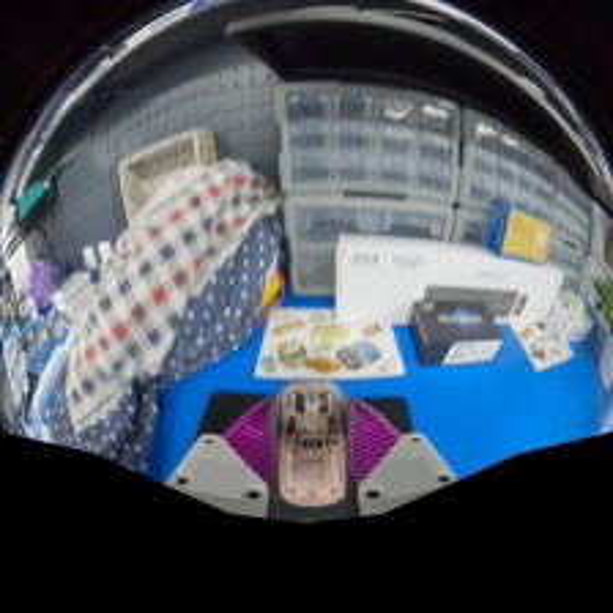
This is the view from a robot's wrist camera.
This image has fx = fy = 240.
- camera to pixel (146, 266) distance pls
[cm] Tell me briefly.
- Maybe 24.9 cm.
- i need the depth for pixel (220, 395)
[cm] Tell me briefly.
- 29.6 cm.
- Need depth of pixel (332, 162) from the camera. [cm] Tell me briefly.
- 31.1 cm or so.
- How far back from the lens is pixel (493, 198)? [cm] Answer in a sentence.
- It's roughly 27.8 cm from the lens.
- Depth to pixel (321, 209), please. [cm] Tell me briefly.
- Approximately 35.5 cm.
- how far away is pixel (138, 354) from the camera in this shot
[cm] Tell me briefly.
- About 25.5 cm.
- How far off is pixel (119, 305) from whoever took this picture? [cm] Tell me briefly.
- 22.7 cm from the camera.
